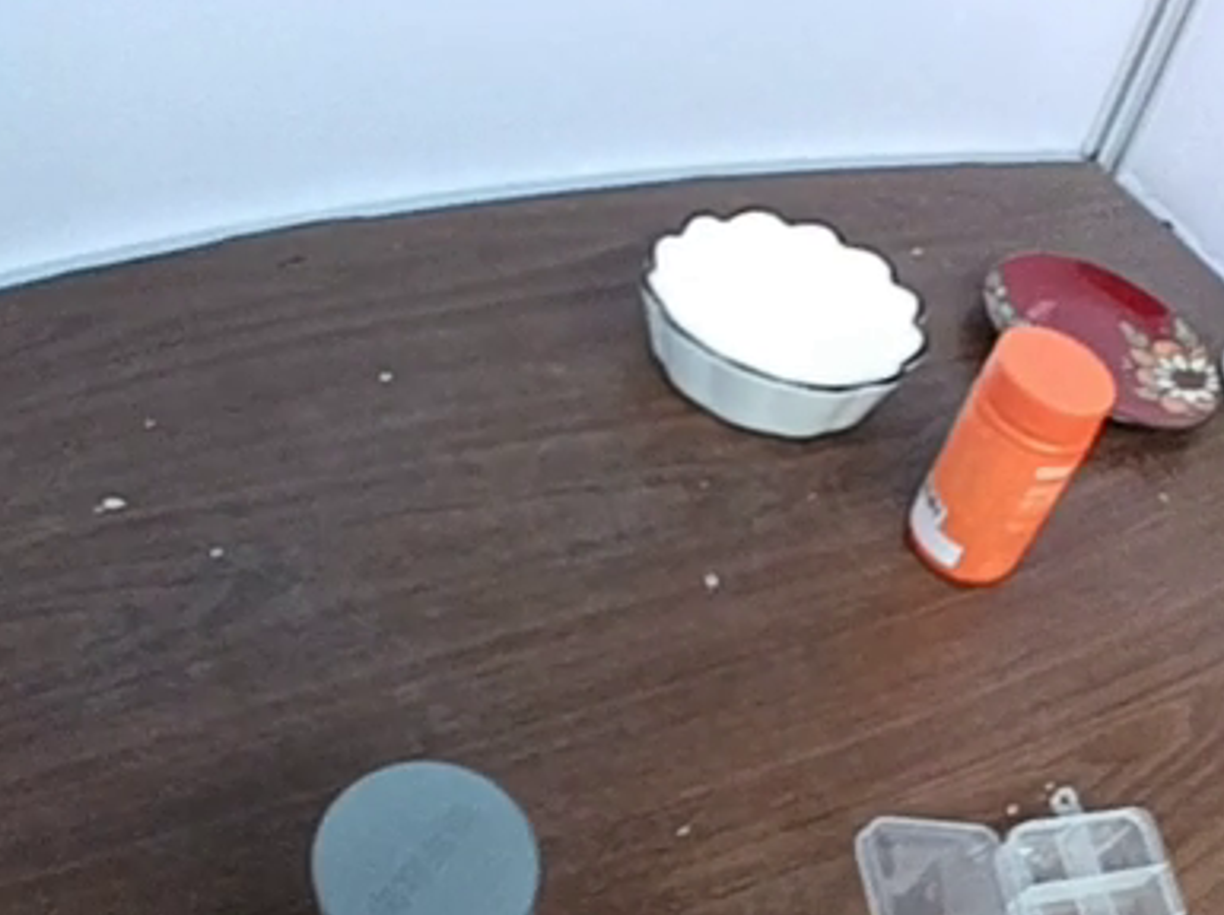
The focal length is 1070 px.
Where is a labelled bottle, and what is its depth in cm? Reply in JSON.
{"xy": [1034, 408], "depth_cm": 38.6}
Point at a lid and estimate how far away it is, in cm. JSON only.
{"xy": [427, 868], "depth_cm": 22.8}
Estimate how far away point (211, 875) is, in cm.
32.0
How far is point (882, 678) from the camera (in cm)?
42.0
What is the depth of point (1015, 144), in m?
0.79
